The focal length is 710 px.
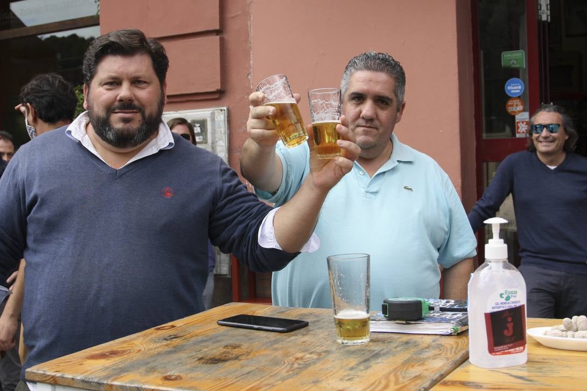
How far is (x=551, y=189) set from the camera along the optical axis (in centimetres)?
451

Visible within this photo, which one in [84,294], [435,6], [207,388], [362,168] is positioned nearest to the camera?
[207,388]

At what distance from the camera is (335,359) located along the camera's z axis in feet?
5.26

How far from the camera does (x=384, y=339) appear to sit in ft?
5.87

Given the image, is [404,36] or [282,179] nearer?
[282,179]

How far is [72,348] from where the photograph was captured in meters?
2.20

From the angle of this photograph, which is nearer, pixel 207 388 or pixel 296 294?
pixel 207 388

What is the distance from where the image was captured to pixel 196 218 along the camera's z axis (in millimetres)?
2354

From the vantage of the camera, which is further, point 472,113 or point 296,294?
point 472,113

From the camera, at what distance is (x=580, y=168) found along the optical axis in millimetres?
4553

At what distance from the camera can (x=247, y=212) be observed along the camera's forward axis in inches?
94.8

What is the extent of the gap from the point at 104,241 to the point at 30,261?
28 cm

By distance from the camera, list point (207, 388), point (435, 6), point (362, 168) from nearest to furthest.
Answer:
point (207, 388) → point (362, 168) → point (435, 6)

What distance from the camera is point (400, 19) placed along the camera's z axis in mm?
4657

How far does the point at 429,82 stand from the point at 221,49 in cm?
164

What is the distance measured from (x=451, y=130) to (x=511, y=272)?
3.11 meters

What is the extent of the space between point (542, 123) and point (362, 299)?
10.4 ft

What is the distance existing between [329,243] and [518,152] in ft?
8.45

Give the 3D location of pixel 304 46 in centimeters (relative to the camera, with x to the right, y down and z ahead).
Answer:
(8, -105, 500)

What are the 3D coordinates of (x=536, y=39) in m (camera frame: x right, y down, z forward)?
(1.63, -1.04, 4.76)

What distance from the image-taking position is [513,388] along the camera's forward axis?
1.35m

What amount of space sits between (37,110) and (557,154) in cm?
315

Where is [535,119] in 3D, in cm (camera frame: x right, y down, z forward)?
(155, -49, 454)
